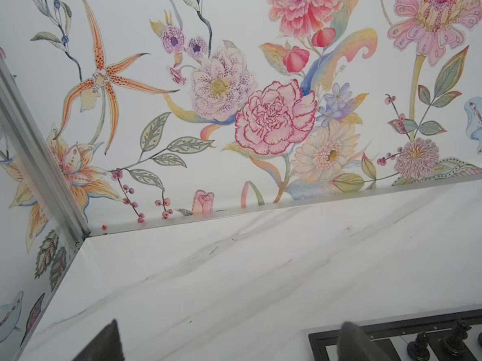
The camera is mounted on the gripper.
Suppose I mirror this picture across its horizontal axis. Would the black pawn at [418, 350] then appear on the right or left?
Right.
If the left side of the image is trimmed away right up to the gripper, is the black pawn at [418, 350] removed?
No.
